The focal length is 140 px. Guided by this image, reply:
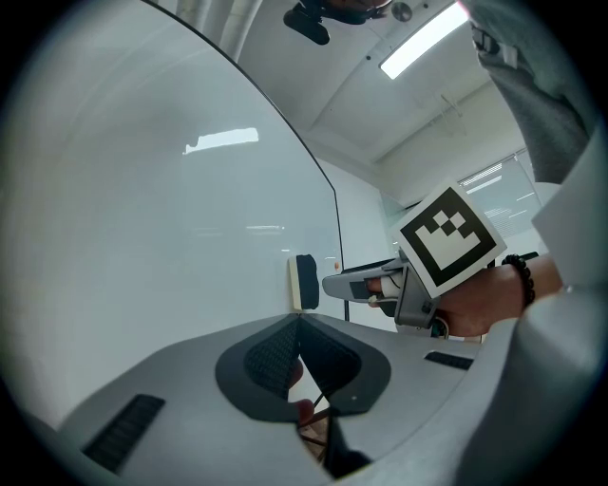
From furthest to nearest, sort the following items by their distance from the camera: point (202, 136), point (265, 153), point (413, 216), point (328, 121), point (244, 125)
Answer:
point (328, 121)
point (265, 153)
point (244, 125)
point (202, 136)
point (413, 216)

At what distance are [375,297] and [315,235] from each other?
32.8cm

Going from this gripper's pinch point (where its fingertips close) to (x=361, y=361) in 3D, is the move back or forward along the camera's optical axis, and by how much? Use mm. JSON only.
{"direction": "back", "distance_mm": 61}

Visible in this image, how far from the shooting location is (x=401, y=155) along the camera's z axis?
2.400 metres

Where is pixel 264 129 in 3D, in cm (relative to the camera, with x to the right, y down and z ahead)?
(-10.1, -28.1, 29.4)

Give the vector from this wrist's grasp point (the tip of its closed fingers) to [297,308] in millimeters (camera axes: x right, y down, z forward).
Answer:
(-23, 82, 165)

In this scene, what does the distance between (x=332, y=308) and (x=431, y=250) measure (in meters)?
0.501

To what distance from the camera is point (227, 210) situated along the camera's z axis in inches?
7.29

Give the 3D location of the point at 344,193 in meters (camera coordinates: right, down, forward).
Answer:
(0.466, -0.592, 1.631)

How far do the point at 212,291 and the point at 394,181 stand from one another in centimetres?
341.3

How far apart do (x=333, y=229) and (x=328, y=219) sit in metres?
0.075

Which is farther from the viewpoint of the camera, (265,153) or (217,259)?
(265,153)

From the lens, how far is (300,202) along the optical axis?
403 mm

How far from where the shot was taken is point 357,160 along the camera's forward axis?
7.928ft

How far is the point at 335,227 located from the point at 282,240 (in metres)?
0.474

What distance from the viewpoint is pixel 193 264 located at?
0.438 ft

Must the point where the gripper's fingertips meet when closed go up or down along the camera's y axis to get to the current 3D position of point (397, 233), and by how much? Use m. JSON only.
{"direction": "up", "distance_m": 0.060}

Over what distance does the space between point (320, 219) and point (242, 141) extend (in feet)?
1.205

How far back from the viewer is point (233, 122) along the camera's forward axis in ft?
0.670

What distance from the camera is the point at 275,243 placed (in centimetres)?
27.3

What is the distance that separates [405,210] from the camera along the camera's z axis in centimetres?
254.9

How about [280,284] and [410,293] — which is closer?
[410,293]

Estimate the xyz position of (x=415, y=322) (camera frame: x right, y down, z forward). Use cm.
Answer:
(9.8, 7.1, 9.9)

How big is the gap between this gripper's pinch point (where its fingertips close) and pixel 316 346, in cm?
3.2

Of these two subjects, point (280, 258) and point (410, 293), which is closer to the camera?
point (410, 293)

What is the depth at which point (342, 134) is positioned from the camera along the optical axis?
2.111 metres

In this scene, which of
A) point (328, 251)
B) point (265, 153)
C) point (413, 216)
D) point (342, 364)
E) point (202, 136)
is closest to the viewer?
point (342, 364)
